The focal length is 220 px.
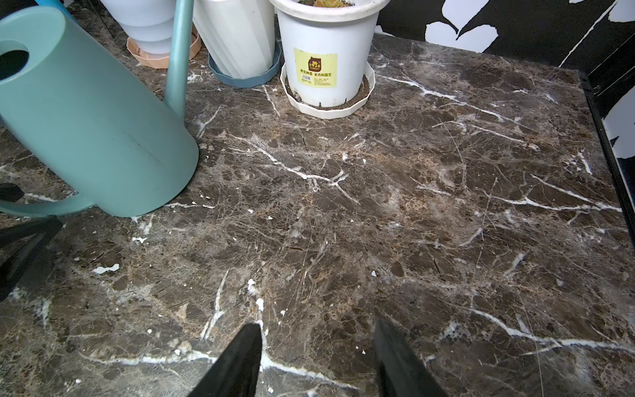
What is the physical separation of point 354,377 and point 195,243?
23.4cm

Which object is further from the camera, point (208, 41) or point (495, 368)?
point (208, 41)

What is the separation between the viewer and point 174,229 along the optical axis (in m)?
0.293

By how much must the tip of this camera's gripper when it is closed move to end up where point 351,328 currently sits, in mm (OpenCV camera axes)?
(41, 78, 152)

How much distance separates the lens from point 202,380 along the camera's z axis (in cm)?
6.1

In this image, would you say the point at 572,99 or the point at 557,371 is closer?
the point at 557,371

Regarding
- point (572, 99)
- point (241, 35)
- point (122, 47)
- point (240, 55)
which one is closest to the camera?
point (241, 35)

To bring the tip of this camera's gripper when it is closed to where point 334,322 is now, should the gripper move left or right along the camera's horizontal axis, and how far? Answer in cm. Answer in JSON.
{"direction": "right", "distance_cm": 2.2}

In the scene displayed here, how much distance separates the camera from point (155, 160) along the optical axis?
0.880 ft

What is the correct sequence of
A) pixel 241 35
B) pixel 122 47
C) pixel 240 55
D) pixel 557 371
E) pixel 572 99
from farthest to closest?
pixel 122 47, pixel 572 99, pixel 240 55, pixel 241 35, pixel 557 371

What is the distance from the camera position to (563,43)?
43.9 centimetres

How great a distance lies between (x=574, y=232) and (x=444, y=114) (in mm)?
235

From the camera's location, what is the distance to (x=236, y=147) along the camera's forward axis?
1.152ft

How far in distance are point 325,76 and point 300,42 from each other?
0.176 ft

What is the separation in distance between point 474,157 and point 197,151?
427 millimetres

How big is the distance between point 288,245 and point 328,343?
0.112 metres

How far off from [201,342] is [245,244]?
0.351ft

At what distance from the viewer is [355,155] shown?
1.136ft

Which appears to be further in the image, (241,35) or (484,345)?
(241,35)

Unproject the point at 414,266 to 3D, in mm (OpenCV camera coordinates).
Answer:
(124, 72, 276)

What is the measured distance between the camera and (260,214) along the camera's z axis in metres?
0.303

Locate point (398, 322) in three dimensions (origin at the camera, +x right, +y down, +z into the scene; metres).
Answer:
(0.094, 0.124, 0.250)

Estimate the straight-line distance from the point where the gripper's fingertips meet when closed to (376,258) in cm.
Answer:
20.1

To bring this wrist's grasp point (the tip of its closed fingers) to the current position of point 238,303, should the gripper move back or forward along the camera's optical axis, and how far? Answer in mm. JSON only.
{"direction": "forward", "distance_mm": 161}

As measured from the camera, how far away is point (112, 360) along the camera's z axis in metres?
0.232

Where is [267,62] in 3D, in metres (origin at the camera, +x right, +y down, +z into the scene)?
(-0.084, -0.235, 0.396)

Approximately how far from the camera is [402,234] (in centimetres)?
29.4
